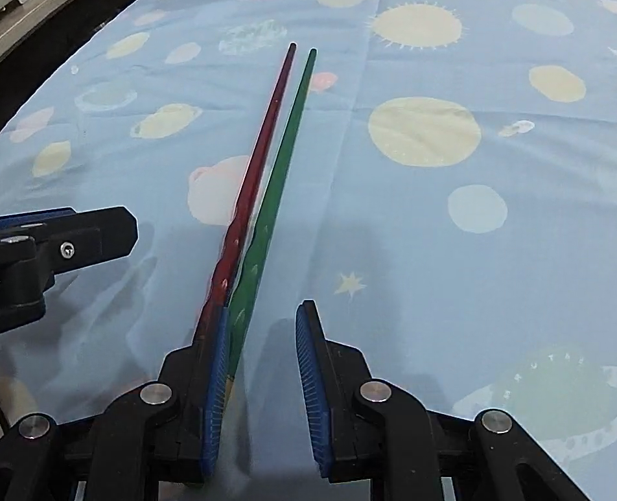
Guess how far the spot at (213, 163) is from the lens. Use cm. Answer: 19.1
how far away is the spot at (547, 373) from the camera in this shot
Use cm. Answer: 10.9
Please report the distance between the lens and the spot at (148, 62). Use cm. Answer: 27.7
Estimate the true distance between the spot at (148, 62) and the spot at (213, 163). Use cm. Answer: 15.8
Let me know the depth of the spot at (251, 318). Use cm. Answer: 13.9
